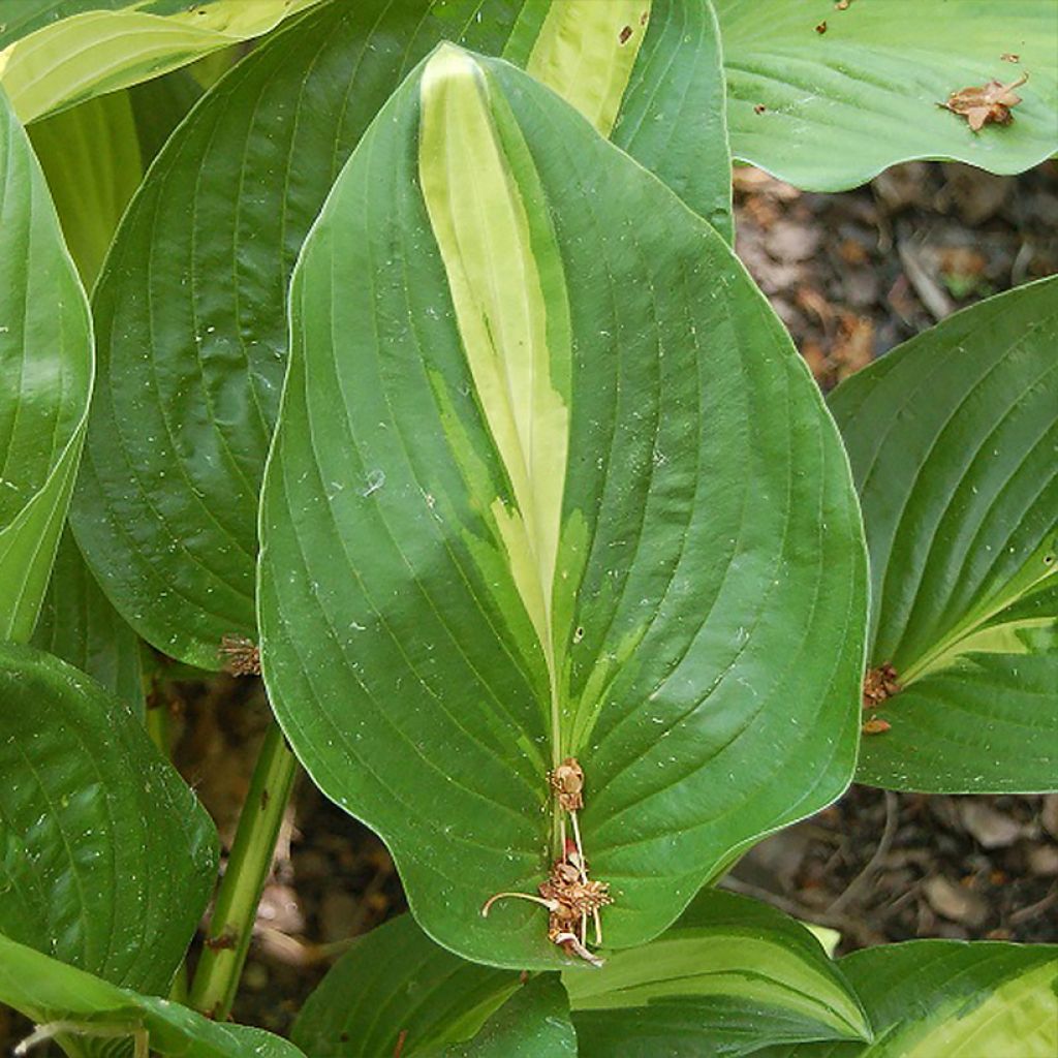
> Estimate how far from the lens the dried plant debris seen at [568, 875] is. In millimeters, please.
The range from the camera to the dried plant debris seen at [568, 875] is 375 mm.
> Please tell me the depth of the thick green stalk seen at [244, 879] as seen from the camera. In millimeters, please.
In camera coordinates, the thick green stalk seen at [244, 879] has a depth of 467 mm.
> Of the two, pixel [683, 381] and pixel [938, 739], which one is farther back?
Seen from the camera, of pixel [683, 381] and pixel [938, 739] the further one is pixel [938, 739].
> Pixel [997, 652] and the green foliage seen at [533, 557]: which one is nearer to the camera?
Out of pixel [997, 652] and the green foliage seen at [533, 557], closest to the camera is the green foliage seen at [533, 557].
> How far is pixel [189, 460] from me, looking through this camera? In millimeters, please.
Pixel [189, 460] has a depth from the camera of 411 mm.
